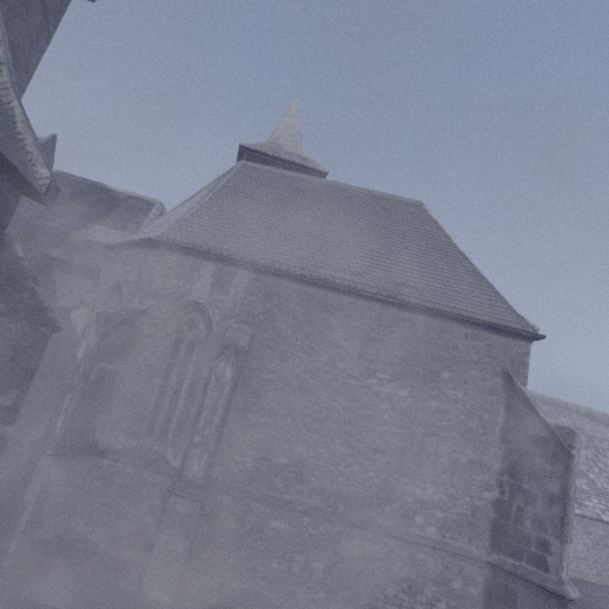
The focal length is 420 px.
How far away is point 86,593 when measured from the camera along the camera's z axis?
28.6 feet

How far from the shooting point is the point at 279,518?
989cm

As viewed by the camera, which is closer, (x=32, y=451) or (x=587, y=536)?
(x=32, y=451)

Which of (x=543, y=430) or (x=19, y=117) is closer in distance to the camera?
(x=19, y=117)

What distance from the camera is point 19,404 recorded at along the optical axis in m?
6.94

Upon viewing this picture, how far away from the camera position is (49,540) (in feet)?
30.3

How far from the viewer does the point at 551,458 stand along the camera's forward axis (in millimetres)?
9922

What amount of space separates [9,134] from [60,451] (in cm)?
645

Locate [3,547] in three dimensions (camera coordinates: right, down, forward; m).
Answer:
(-6.07, 4.84, 8.54)

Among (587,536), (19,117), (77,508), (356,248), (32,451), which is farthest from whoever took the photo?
(587,536)

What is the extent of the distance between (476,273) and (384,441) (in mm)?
5592

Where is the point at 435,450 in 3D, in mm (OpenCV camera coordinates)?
(3041, 3371, 10508)

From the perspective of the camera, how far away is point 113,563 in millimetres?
9434

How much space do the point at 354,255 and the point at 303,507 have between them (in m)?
6.57

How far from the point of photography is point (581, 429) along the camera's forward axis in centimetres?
2930

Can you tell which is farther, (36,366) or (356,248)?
(356,248)

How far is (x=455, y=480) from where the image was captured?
34.1 feet

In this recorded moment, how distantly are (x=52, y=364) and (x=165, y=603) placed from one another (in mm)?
6858

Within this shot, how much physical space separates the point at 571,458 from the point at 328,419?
5145mm

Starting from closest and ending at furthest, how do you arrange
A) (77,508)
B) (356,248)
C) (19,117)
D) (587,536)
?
(19,117), (77,508), (356,248), (587,536)

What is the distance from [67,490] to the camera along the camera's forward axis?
369 inches

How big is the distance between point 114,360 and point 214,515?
13.9ft

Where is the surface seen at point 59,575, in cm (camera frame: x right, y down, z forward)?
(-514, 560, 898)
